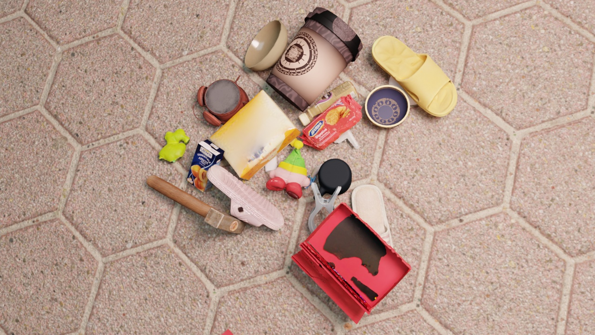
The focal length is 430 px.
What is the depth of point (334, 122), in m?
1.06
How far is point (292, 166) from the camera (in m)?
1.06
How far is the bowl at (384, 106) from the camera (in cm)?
111.7
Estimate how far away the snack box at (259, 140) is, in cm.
112.4
